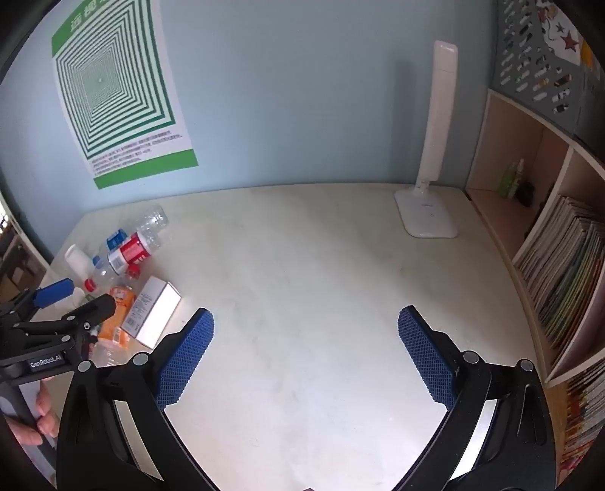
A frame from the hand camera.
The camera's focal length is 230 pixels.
z offset the surface at (398, 137) from the surface at (331, 73) (inches) = 3.6
closer: the surface at (396, 84) or the surface at (238, 116) = surface at (396, 84)
Euclidean the surface at (166, 217)–the surface at (398, 137) (inches) = 22.7
farther target (the surface at (312, 94), the surface at (166, 217)) = surface at (166, 217)
d(the surface at (238, 116), the surface at (312, 94)) (inches) = 6.6
